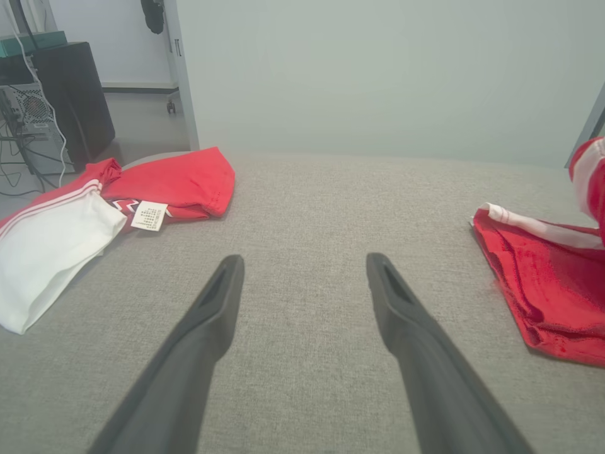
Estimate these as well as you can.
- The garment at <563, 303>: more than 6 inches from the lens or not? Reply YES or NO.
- YES
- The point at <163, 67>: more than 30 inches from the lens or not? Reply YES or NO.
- YES
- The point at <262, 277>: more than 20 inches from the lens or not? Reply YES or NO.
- NO
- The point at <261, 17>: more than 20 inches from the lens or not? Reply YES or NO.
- YES
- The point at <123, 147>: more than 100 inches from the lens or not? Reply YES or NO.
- NO
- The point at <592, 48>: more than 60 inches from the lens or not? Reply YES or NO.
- NO
